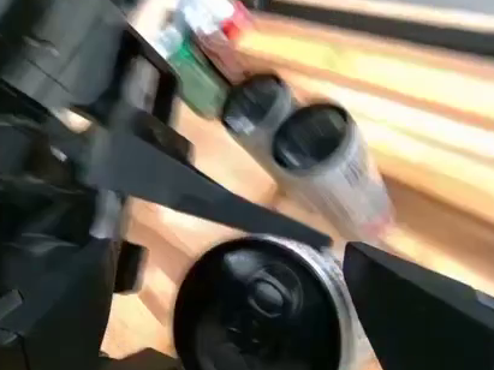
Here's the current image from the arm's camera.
Q1. Tell me the sideways distance I'd have to cover to line up with the dark-topped can at pixel (x=261, y=322). I need it in cm.
A1. right by 0.8 centimetres

Q2. How far is the dark-topped can at pixel (x=261, y=322) from where the picture was taken? I need it in cm.
A2. 12.2 centimetres

Q3. End effector frame, image vertical: up or down toward the dark-topped can at pixel (x=261, y=322)?
A3. down

